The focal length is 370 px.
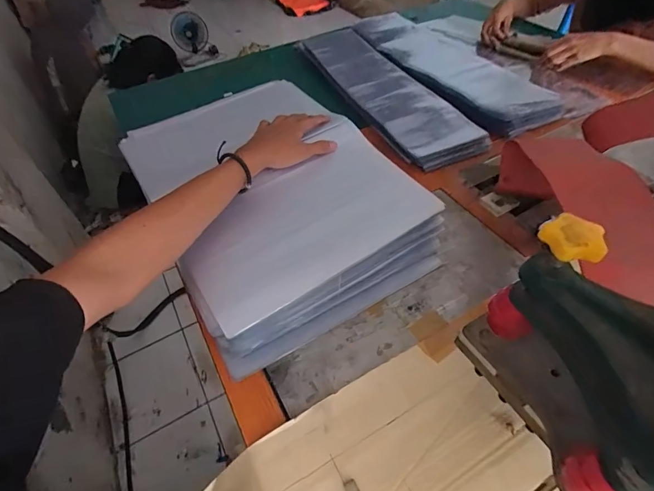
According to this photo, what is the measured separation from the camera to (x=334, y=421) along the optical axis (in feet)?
1.326

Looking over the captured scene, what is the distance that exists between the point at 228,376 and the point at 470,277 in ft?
1.150

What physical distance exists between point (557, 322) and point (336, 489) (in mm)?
254

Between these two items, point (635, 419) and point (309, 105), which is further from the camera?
point (309, 105)

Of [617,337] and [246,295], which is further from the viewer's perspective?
[246,295]

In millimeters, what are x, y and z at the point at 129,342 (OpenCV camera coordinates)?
(-701, 342, 1266)

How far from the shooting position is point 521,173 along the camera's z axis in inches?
22.76

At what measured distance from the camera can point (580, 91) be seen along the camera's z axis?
865 mm

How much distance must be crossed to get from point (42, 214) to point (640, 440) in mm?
1872

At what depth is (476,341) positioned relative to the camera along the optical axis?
13.58 inches

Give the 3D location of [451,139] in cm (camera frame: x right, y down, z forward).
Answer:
(22.1, -19.2, 66.8)

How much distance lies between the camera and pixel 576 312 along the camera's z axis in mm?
265

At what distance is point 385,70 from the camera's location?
2.770ft

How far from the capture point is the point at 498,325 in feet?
1.114

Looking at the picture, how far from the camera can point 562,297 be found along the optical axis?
27.2 centimetres

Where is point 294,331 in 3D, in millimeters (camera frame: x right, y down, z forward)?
(-43, 109, 474)

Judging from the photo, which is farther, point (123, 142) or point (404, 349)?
point (123, 142)

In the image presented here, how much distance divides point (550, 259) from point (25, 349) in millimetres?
414

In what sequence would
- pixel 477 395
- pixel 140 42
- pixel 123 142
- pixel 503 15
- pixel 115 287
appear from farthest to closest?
pixel 140 42, pixel 503 15, pixel 123 142, pixel 477 395, pixel 115 287

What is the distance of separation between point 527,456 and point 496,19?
1001 mm

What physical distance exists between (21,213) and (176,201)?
84.8 centimetres

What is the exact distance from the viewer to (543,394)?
32.5 cm

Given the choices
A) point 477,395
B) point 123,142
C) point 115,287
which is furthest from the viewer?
point 123,142
